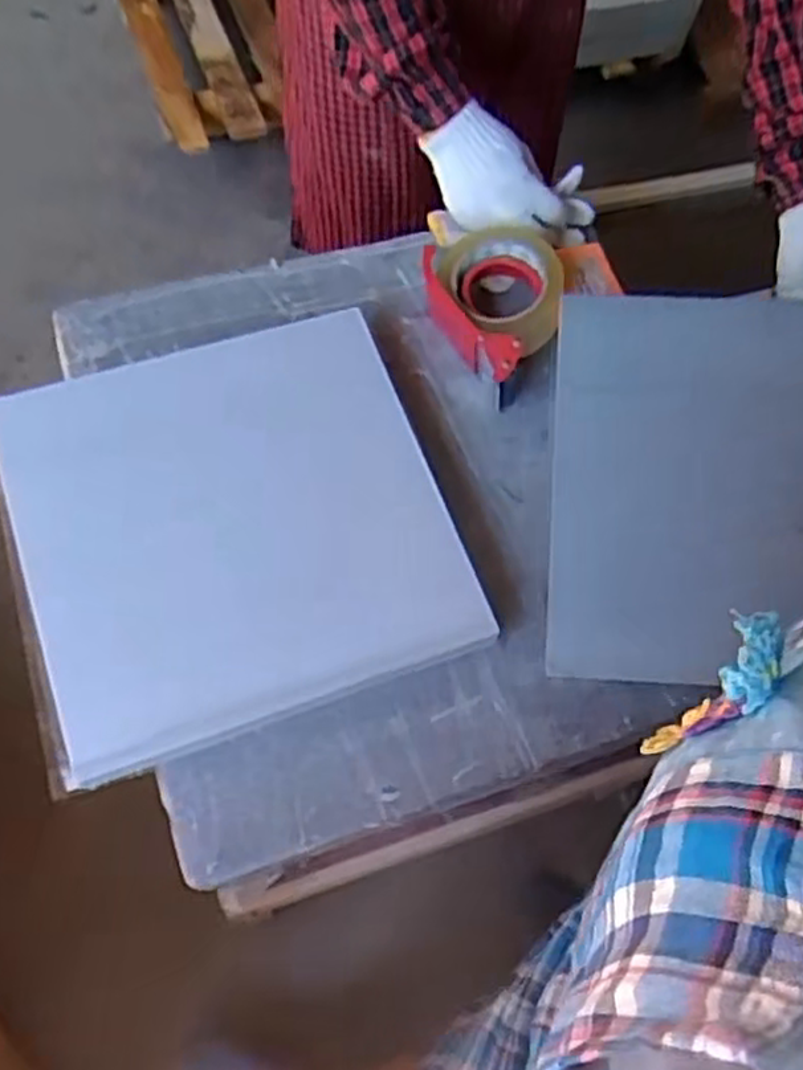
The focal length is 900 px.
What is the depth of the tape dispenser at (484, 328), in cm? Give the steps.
Endpoints: (498, 225), (498, 408)
Physical size ≈ 15.8 cm
Apparent size = 408 − 225 = 183 px
Depth = focal length × physical size / apparent size = 900 × 15.8 / 183 = 77.7 cm
